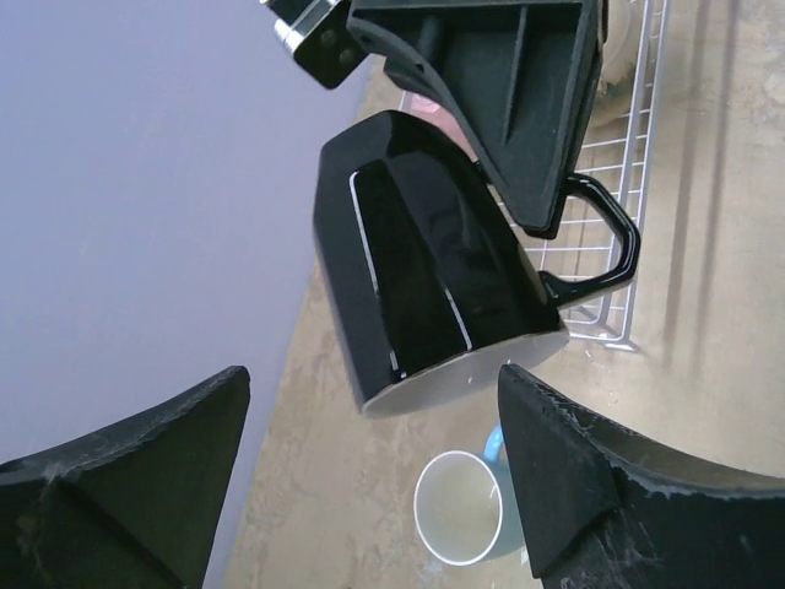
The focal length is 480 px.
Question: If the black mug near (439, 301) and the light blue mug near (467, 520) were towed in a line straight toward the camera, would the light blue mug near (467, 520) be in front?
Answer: No.

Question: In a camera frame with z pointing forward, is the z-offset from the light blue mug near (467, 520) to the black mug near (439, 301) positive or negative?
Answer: Negative.

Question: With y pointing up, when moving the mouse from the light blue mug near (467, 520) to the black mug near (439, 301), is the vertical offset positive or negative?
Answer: Positive.

